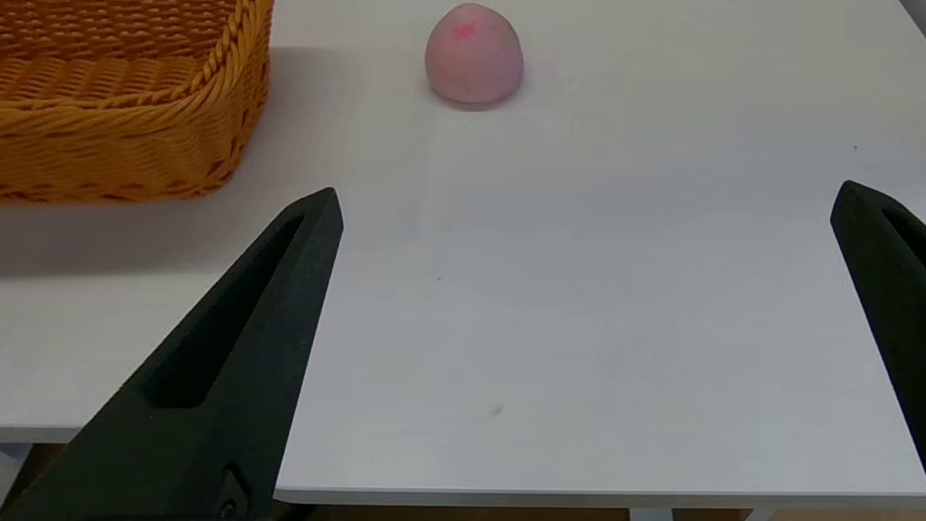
**Give me the depth of the pale pink peach. (in metres) Leave out the unit.**
0.382

**Ignore everything else; how wide is the pale pink peach? (in metres) Leave out the unit.**
0.062

**Not the pixel distance, the real one: how far is the pale pink peach at pixel (475, 54) from the orange-brown wicker basket at pixel (64, 59)? (in metres) Leave out the unit.**
0.294

